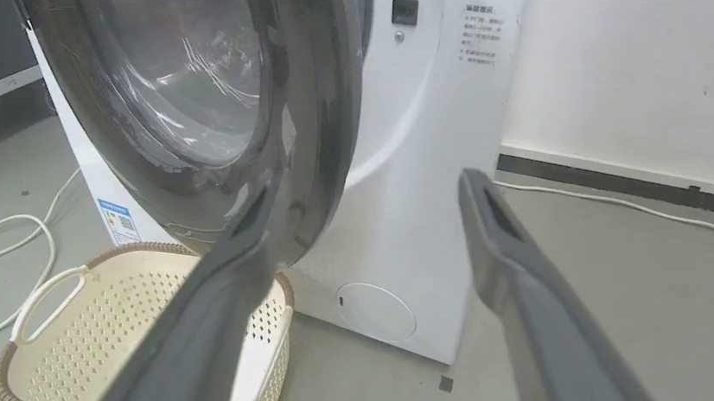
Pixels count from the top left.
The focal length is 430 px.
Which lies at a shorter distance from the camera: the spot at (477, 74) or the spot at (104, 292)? The spot at (477, 74).
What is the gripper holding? The gripper isn't holding anything; its fingers are open.
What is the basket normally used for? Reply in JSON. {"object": "basket", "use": "holding and carrying laundry"}
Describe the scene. A white front-loading washing machine stands on a grey floor with its round door swung open. A cream basket with holes and a brown rim sits in front of it, and white cables lie on the floor. Two grey gripper fingers reach into the view from below.
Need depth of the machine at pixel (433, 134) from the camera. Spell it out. Fifteen inches.
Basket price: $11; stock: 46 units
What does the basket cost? The basket costs $11.
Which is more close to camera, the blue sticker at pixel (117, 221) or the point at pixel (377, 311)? The point at pixel (377, 311).
